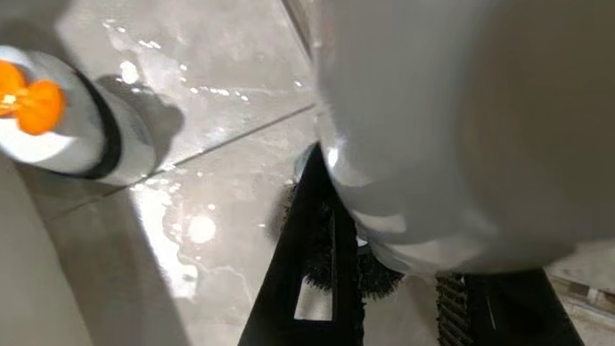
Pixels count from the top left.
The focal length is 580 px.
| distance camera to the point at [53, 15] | 565 mm |
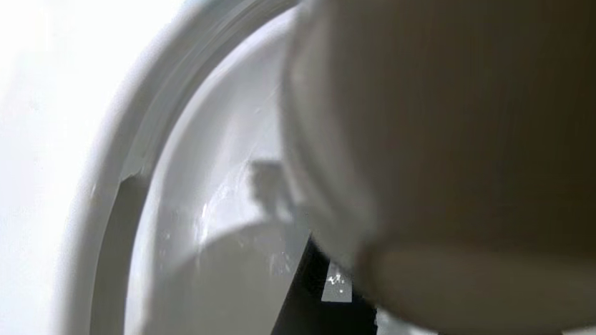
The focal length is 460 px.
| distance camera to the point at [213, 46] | 209 mm |
